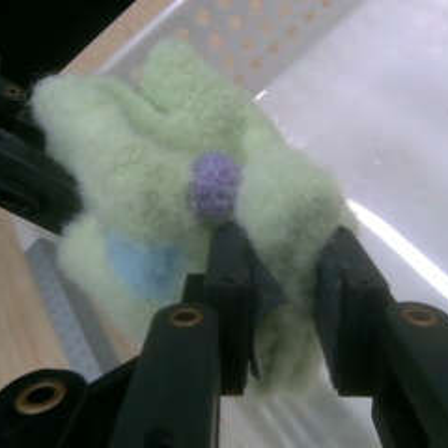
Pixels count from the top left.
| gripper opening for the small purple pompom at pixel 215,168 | 1.0cm |
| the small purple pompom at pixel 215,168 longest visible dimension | 1.5cm |
